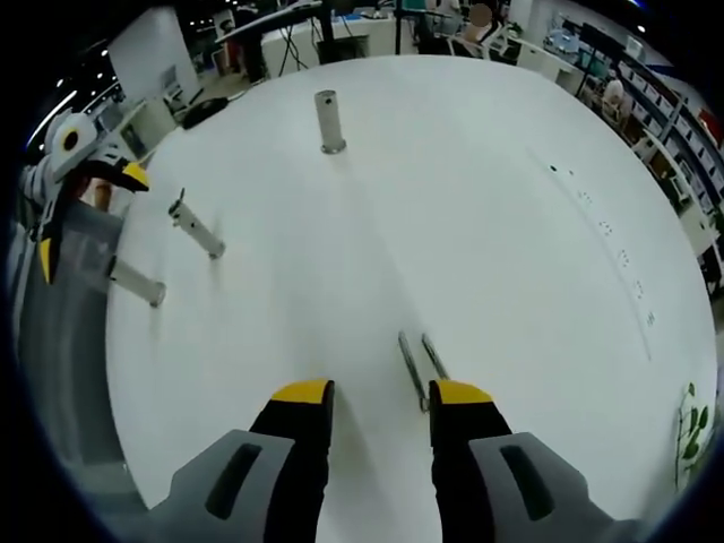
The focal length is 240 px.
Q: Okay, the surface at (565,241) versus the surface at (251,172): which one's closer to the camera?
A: the surface at (565,241)
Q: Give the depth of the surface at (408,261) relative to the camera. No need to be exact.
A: 16cm
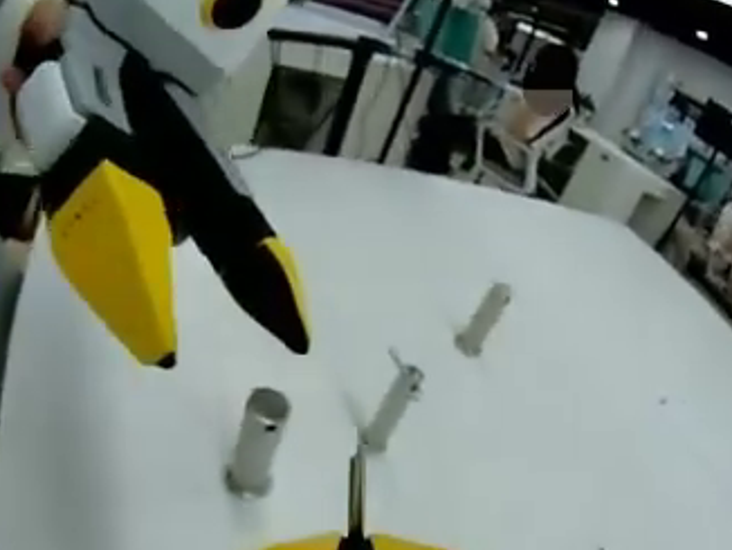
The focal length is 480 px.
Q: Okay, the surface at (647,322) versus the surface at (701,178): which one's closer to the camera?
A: the surface at (647,322)
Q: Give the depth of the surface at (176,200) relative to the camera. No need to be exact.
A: 19cm
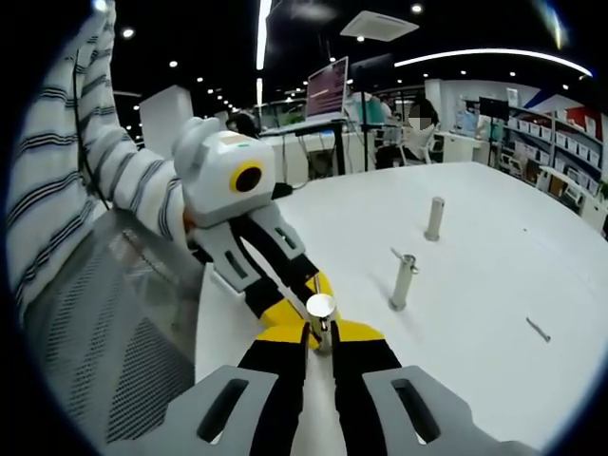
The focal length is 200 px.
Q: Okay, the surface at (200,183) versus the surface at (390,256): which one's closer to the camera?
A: the surface at (200,183)
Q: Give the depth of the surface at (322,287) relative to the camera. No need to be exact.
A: 16cm
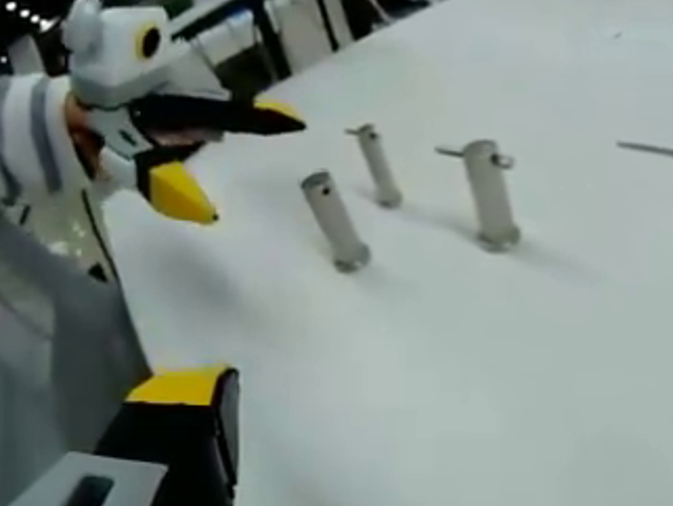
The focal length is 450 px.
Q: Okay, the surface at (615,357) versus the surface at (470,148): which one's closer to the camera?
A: the surface at (615,357)
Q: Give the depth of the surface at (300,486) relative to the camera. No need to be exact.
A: 19cm
